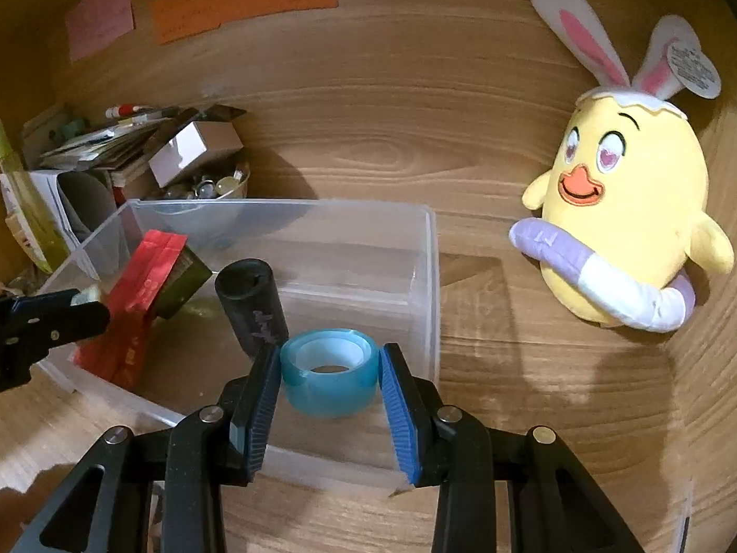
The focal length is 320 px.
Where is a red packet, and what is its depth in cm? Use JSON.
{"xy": [144, 281], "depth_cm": 20.9}
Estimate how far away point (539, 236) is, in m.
0.175
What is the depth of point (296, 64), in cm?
25.7
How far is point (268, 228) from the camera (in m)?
0.231
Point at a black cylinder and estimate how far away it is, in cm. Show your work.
Pixel: (252, 306)
Endpoints: (228, 317), (279, 297)
Span in the image = √((279 - 228)² + (317 - 297)²) = 55 px
Physical span ≈ 2.4 cm
Depth = focal length · physical span / span in the image = 320 · 2.4 / 55 = 14.0 cm
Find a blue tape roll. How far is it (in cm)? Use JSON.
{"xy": [330, 377], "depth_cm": 10.7}
